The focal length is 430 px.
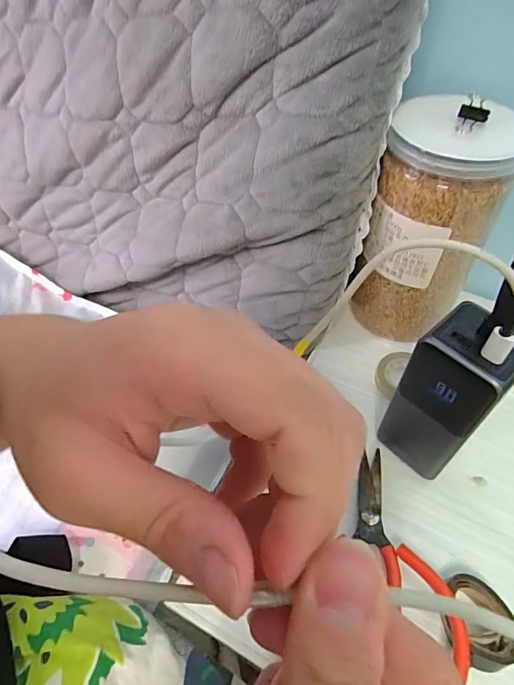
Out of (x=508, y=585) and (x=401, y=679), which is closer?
(x=401, y=679)

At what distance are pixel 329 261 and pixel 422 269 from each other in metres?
0.07

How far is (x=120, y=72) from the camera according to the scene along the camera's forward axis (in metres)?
0.32

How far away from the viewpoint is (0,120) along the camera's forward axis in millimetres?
433

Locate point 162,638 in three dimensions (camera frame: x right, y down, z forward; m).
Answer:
(-0.071, 0.224, 0.322)

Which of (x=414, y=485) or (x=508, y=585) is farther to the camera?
(x=414, y=485)

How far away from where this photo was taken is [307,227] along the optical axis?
0.33 metres

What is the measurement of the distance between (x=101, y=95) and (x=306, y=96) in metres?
0.17

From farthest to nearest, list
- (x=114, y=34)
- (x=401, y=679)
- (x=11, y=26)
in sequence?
(x=11, y=26)
(x=114, y=34)
(x=401, y=679)

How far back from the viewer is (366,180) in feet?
1.04

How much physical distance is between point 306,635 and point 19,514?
0.36 metres

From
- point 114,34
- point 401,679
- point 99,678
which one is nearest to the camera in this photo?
point 401,679

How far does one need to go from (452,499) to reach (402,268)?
183mm

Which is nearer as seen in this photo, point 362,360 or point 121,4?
point 121,4

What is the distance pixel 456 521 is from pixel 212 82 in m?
0.35

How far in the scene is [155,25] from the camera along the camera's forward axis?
0.970 feet

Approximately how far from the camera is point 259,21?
0.873 feet

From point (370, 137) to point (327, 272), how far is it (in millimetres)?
102

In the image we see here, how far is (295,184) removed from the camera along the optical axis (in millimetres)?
309

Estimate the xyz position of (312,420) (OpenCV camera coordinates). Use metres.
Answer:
(0.013, 0.019, 0.102)

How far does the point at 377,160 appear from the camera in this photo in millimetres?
321

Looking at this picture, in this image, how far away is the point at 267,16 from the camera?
0.865 feet

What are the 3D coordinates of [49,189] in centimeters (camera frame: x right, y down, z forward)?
(-20.9, -15.4, 44.3)
